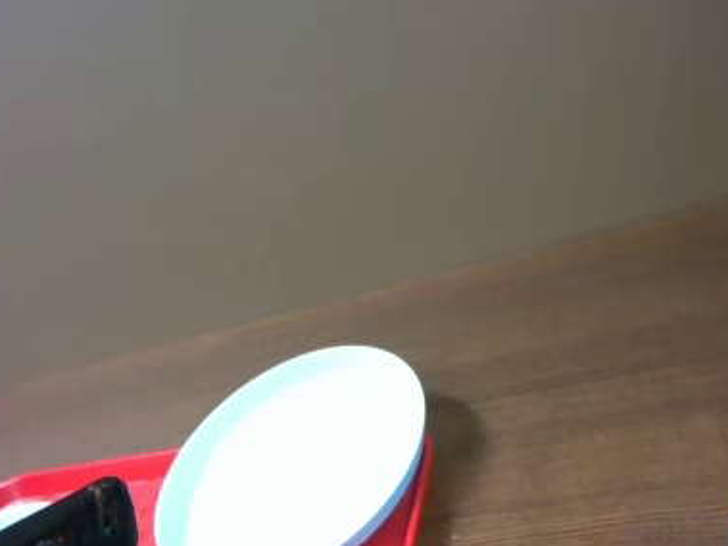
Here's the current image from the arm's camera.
Prompt: How far is point 492,464 from where the picture was taken, in centimeters?
Response: 36.0

Prompt: Point 630,537 and point 166,377: distance, in centimeters?
Response: 49.2

Prompt: Please tell me the depth of point 542,366 as seen from the camera. [centimeters]
Response: 42.6

Prompt: For point 385,235 and point 630,537, which is farther from the camera?
Response: point 385,235

Prompt: how far away is point 223,395 from the camera in this shot
[centimeters]
Response: 56.9

Prompt: Say the depth of point 592,22. [centimeters]
Response: 50.9

Prompt: Work out how far point 166,377 is from the camera's viewpoint. [centimeters]
Response: 65.1

Prompt: How far is point 223,395 located from point 592,22, in centimeters?
Response: 45.4

